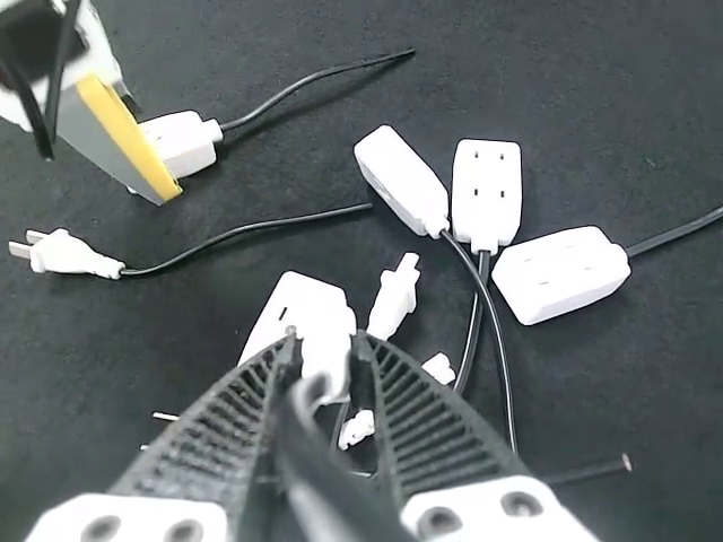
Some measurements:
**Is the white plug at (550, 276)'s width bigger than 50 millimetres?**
No.

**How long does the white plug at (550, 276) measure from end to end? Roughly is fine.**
51 millimetres.

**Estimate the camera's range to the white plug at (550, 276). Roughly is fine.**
204 millimetres.

